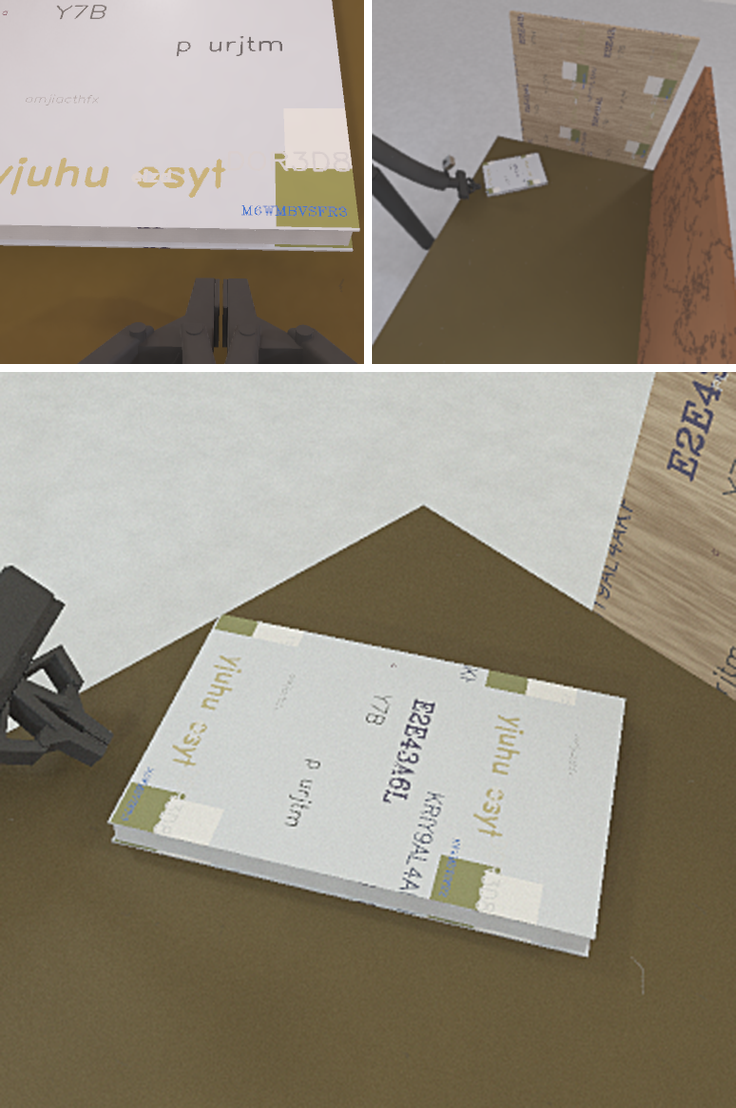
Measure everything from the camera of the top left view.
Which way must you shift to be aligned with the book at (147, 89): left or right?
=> Left
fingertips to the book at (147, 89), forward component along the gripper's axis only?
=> 7.0 cm
